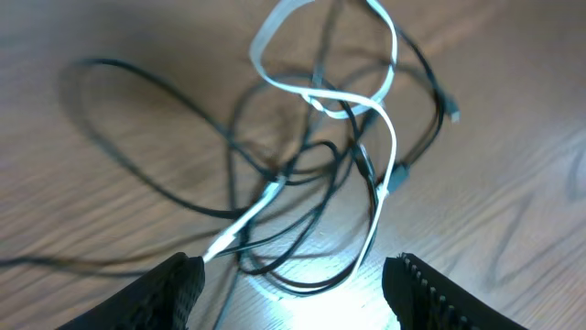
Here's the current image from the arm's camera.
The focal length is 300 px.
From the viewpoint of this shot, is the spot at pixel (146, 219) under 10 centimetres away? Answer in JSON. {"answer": false}
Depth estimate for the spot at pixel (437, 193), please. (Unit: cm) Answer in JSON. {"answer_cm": 30.6}
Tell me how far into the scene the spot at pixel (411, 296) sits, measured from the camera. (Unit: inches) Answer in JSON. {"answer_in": 3.3}
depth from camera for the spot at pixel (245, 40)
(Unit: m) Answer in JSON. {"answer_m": 0.282}
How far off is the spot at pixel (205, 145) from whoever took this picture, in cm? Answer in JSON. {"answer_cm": 27.2}
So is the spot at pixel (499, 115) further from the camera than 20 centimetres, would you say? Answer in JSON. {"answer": true}
